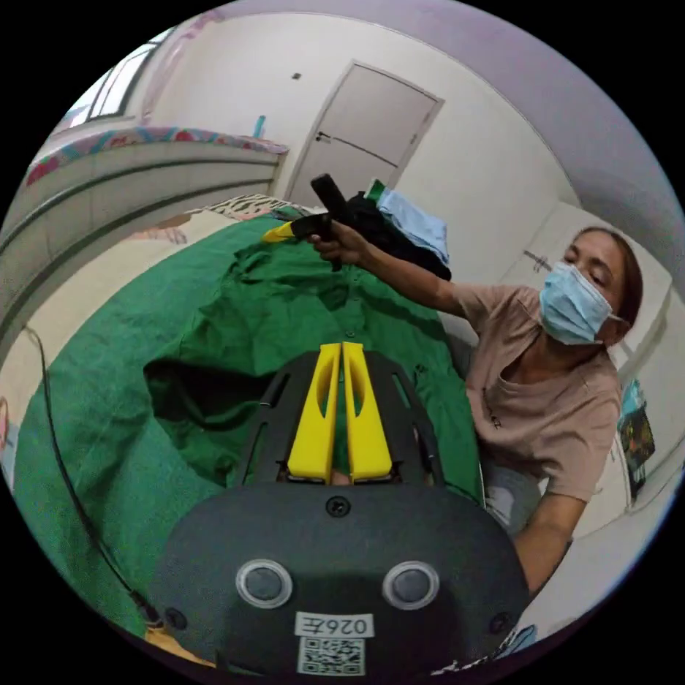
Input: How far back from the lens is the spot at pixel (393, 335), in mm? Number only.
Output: 492
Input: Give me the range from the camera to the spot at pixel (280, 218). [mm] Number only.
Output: 747
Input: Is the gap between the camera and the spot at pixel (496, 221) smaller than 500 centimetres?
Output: yes
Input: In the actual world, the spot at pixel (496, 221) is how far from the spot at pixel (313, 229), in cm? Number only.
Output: 305.0
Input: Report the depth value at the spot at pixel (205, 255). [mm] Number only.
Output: 403
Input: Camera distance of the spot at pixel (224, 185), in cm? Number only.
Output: 115.8
